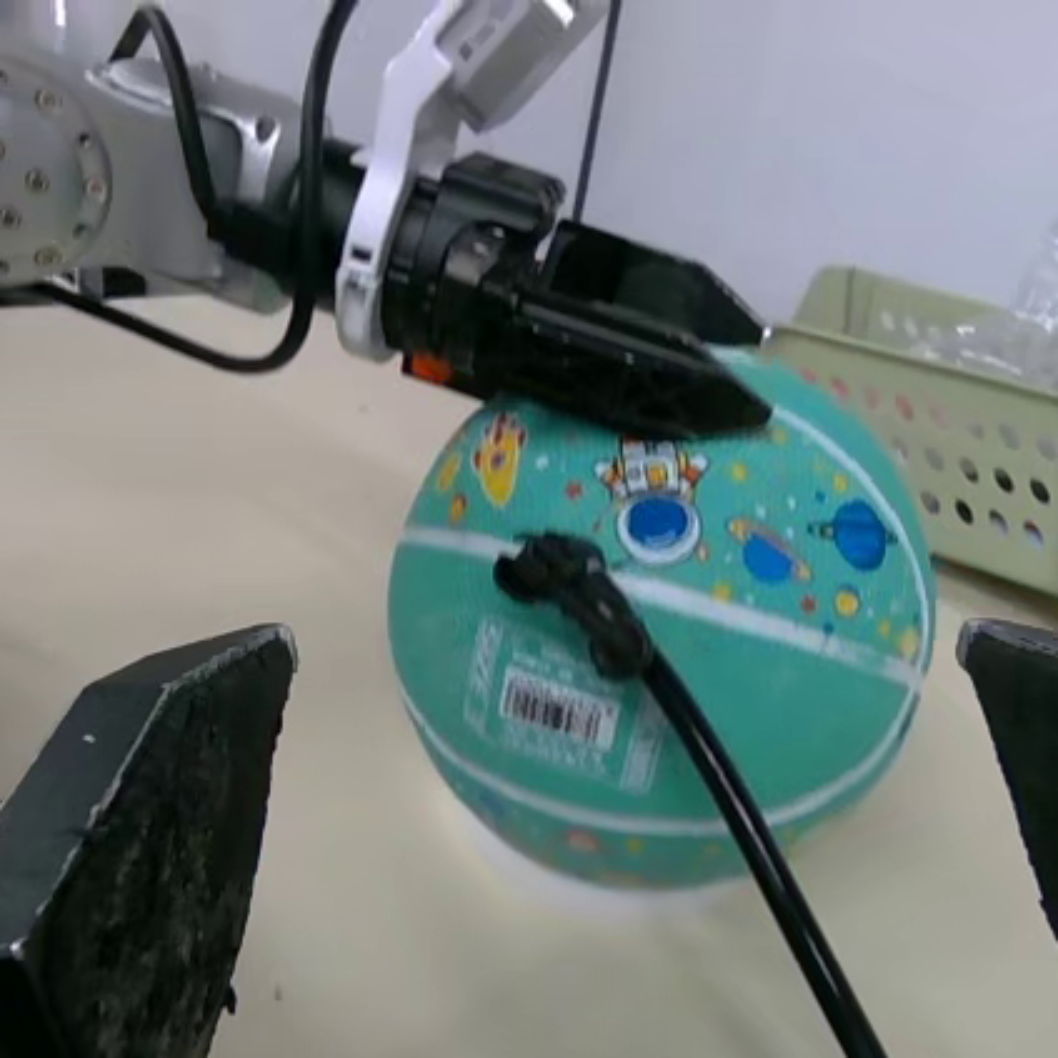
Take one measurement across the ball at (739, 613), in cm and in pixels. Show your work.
True size ~ 15.3 cm
Endpoints: (400, 687), (930, 572)
Size in the image = sqrt((930 - 400)**2 + (687 - 572)**2) = 542 px
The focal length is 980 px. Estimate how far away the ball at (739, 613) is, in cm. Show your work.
Depth = focal length * true size / size in the image = 980 * 15.3 / 542 = 27.7 cm
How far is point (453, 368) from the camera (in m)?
0.265
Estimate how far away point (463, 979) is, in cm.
27.7
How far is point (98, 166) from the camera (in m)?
0.253
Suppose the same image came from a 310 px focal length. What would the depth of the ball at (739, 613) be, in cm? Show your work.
Depth = focal length * true size / size in the image = 310 * 15.3 / 542 = 8.8 cm
